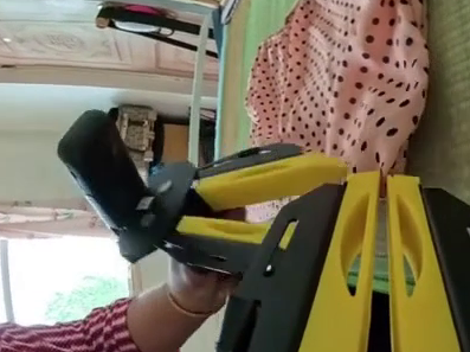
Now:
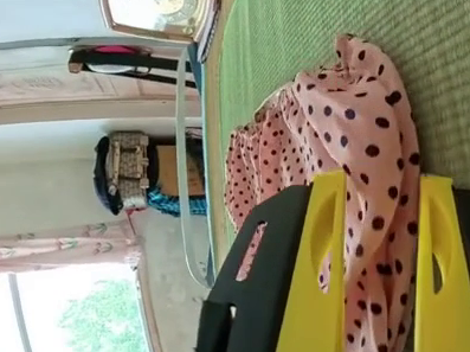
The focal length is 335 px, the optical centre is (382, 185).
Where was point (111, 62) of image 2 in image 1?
[137, 21]
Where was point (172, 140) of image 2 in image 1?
[181, 116]
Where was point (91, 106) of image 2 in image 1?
[106, 74]
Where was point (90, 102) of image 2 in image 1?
[105, 70]
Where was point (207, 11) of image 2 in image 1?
out of view
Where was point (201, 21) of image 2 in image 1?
out of view
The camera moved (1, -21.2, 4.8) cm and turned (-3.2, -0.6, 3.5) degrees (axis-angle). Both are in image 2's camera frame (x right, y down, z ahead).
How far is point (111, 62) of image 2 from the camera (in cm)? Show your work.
In image 1: (137, 21)
Lens distortion: too large to triangulate
Depth ≈ 105.4 cm
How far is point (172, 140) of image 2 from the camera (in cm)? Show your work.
In image 1: (181, 116)
Lens distortion: too large to triangulate
Depth ≈ 243.8 cm
